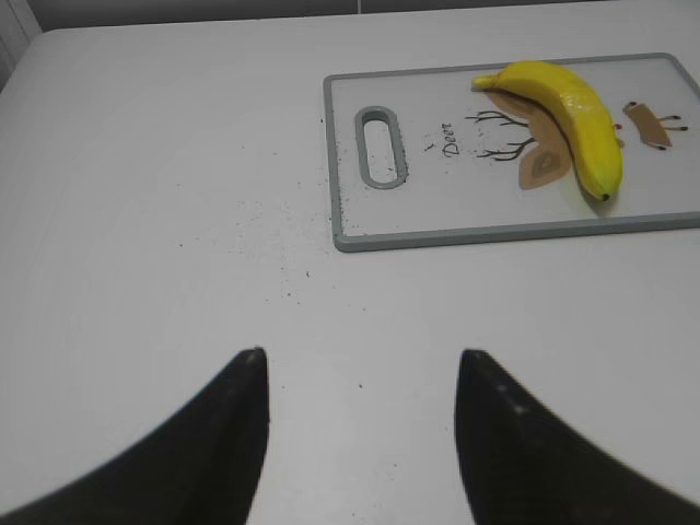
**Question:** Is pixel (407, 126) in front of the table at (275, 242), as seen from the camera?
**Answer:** no

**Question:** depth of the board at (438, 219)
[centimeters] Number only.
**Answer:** 42.4

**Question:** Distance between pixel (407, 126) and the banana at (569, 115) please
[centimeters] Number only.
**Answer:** 13.7

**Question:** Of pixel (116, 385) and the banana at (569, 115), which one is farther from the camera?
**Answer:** banana at (569, 115)

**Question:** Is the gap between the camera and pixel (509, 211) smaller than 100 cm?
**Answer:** yes

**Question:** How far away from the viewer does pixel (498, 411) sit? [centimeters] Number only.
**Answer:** 9.2

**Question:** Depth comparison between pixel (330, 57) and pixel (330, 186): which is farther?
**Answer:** pixel (330, 57)

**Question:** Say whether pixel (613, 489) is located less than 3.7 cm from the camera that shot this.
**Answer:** no

